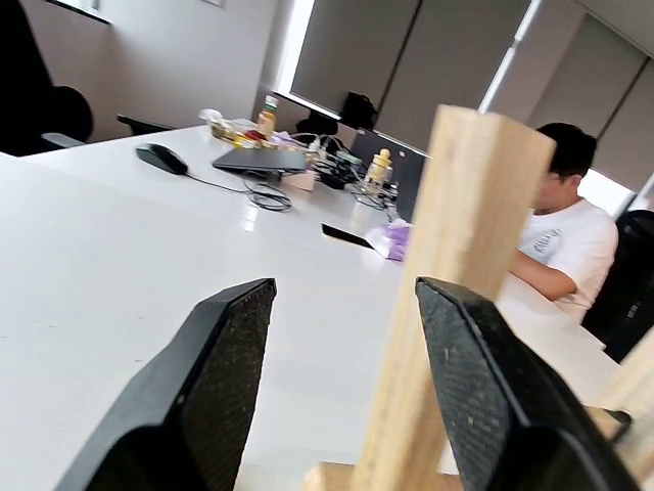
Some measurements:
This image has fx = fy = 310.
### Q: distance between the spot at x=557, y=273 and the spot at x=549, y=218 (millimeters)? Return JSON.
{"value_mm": 248}

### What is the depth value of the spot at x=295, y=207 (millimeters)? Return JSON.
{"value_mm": 721}

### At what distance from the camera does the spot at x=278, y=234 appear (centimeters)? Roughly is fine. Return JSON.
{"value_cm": 54}

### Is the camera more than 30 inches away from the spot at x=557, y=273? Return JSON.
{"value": true}

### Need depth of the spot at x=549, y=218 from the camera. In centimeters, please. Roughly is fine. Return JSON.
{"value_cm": 107}

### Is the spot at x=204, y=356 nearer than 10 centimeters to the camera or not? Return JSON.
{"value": true}

